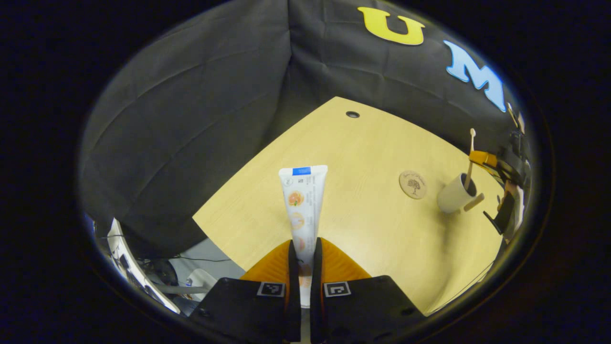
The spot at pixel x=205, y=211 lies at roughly 327 millimetres from the camera.
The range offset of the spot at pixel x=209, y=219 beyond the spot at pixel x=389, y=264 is 75 millimetres.
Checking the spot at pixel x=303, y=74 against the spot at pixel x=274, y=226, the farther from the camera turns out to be the spot at pixel x=303, y=74.
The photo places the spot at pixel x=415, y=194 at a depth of 347 millimetres.
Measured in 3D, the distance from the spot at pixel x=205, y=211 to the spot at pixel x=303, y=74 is 951 millimetres.
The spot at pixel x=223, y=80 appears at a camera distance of 501 millimetres.
